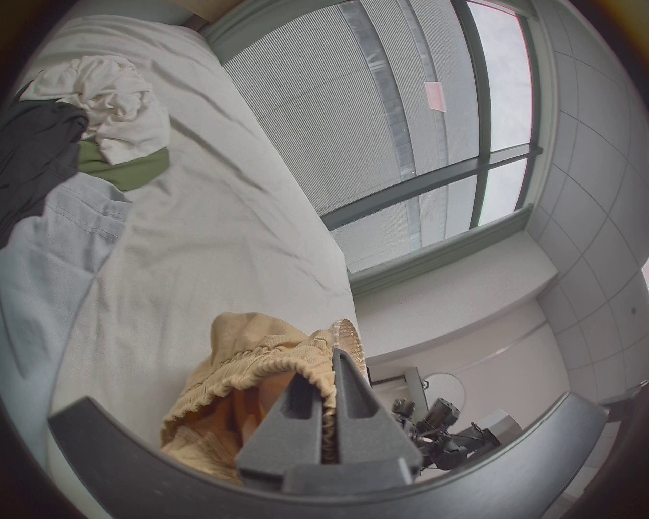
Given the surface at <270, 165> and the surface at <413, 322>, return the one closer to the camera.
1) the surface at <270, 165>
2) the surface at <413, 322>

1)

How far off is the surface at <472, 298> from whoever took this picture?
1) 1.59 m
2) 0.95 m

1)

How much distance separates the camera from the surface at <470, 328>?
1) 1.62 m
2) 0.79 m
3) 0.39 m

1)

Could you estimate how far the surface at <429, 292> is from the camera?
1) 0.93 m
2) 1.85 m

2)

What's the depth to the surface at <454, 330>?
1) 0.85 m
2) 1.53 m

2)

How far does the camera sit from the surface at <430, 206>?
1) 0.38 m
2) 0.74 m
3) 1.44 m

3)

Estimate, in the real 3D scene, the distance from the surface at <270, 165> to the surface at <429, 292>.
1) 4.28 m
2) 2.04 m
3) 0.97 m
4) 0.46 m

2)

